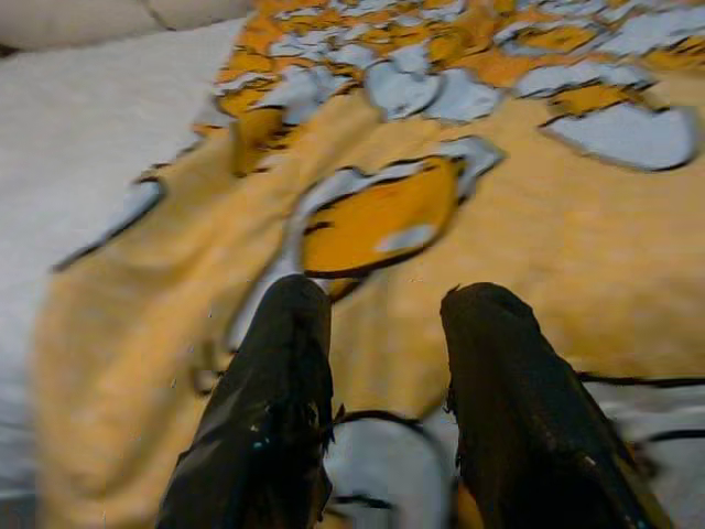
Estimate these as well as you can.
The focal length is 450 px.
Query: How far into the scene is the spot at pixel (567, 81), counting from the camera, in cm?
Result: 49.3 cm.
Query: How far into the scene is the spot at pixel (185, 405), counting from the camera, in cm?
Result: 28.0 cm.
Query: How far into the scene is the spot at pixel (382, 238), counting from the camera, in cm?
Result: 31.5 cm.
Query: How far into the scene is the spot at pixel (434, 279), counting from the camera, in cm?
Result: 27.6 cm.
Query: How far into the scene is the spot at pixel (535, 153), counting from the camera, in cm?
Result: 38.1 cm.
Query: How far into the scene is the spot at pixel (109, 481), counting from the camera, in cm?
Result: 27.0 cm.
